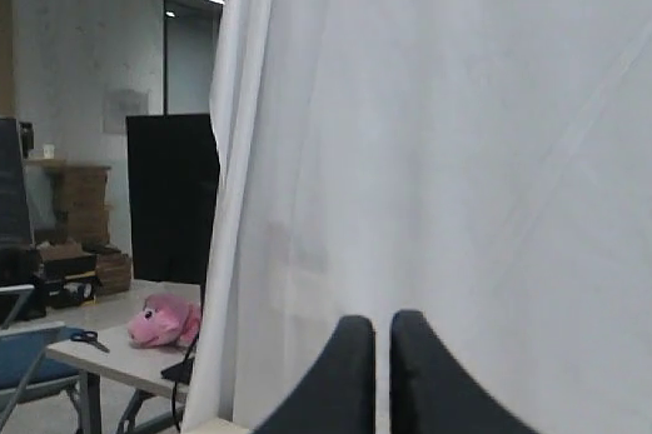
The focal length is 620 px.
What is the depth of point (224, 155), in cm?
97.0
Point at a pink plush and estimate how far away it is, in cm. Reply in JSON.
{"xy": [168, 320], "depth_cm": 139.5}
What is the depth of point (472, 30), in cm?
80.3
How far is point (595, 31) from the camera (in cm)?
72.8
